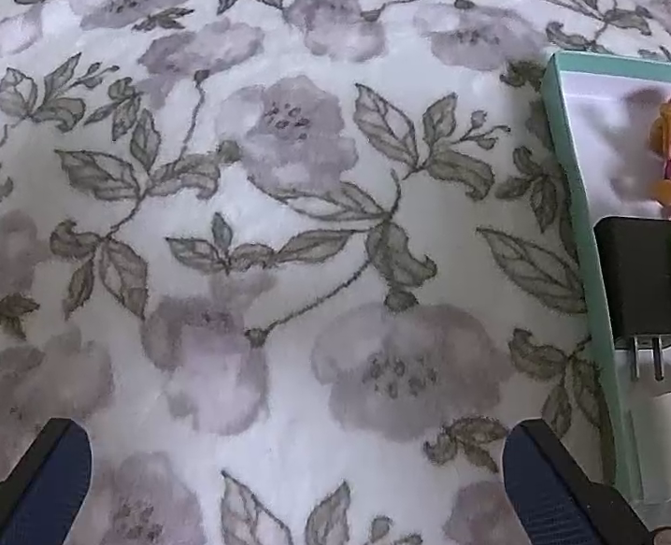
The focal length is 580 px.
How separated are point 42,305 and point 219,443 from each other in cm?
10.5

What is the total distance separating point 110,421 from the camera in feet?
0.718

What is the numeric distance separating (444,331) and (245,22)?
20.9 centimetres

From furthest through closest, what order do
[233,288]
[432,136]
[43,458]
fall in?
[432,136]
[233,288]
[43,458]

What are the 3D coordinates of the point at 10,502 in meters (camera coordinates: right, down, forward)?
(-0.052, 0.038, 0.077)

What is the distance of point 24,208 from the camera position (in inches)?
10.24

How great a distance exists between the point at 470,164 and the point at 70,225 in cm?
19.6

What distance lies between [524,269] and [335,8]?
7.33 inches

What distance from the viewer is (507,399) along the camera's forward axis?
22.4cm

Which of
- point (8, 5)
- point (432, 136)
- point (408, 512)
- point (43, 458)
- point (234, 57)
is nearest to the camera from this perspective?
point (43, 458)

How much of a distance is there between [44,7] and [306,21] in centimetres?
16.9

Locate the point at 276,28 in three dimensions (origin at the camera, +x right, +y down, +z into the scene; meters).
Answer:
(-0.032, -0.140, 0.307)

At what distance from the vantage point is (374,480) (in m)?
0.212

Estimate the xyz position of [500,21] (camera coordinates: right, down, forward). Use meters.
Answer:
(0.100, -0.148, 0.309)

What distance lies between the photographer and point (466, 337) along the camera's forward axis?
0.771 feet

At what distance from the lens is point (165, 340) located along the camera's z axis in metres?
0.234

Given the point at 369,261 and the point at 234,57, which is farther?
the point at 234,57

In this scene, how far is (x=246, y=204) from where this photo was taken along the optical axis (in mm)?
260

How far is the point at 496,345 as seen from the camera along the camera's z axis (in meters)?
0.233

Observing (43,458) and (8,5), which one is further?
(8,5)

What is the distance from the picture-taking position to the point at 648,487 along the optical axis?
0.193 metres

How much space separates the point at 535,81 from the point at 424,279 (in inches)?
5.40

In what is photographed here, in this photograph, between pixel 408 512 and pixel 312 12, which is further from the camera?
pixel 312 12
